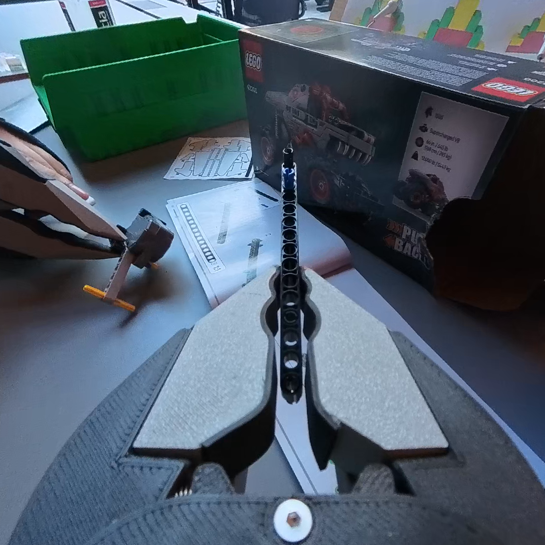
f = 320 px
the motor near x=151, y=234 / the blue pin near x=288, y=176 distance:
15.5 centimeters.
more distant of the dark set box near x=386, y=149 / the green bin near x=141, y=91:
The green bin.
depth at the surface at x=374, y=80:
22.4 centimeters.
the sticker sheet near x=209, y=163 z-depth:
44.4 centimeters.
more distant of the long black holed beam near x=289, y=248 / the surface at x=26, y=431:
The surface at x=26, y=431.
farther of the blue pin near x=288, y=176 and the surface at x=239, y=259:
The surface at x=239, y=259.
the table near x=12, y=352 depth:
25.0 centimeters.
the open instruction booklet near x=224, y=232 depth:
33.4 centimeters.
